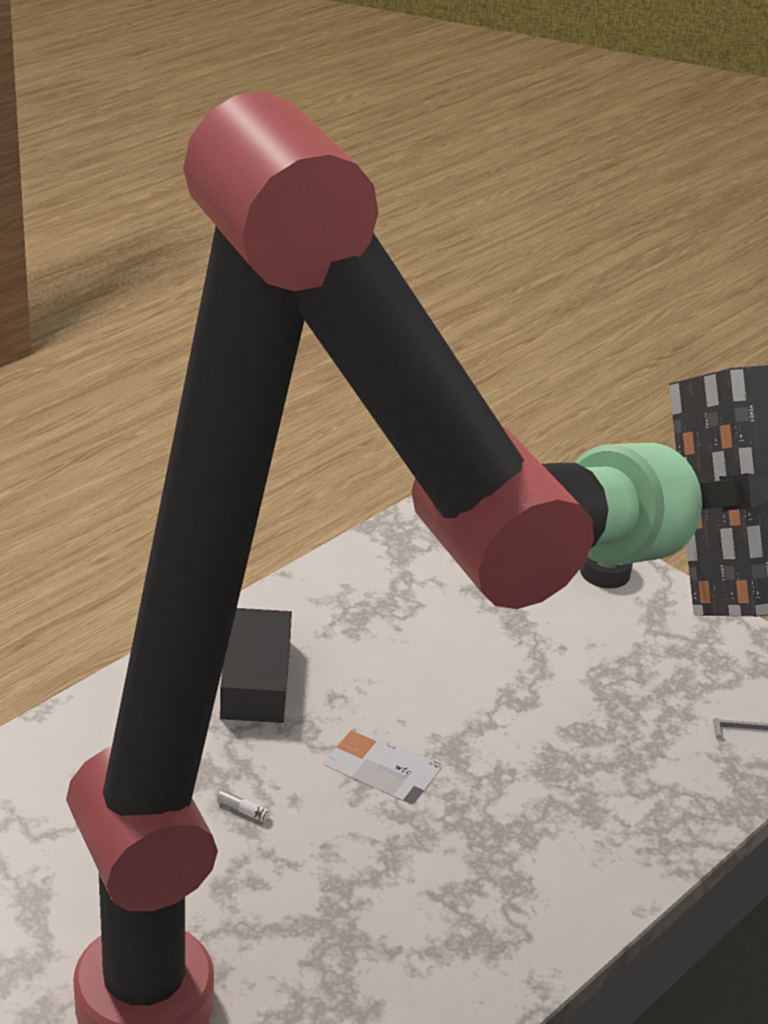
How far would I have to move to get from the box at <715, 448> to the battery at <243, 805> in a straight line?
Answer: roughly 0.48 m
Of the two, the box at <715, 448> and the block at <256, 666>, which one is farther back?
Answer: the block
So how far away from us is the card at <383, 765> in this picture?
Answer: roughly 1.44 m
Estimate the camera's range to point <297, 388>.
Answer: roughly 3.24 m
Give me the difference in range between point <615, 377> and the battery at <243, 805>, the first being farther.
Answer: roughly 1.98 m
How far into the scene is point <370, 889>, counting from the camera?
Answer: roughly 1.33 m
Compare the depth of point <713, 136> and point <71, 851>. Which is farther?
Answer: point <713, 136>
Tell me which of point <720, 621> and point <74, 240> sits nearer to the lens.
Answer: point <720, 621>
